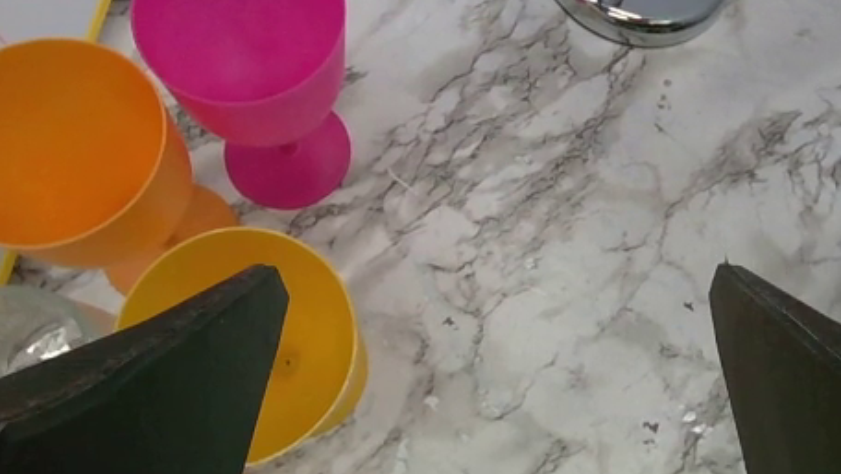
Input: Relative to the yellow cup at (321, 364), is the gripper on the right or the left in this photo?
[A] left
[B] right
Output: B
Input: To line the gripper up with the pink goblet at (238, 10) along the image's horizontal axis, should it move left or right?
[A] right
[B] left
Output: B
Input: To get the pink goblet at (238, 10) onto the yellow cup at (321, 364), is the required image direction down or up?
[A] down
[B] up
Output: A
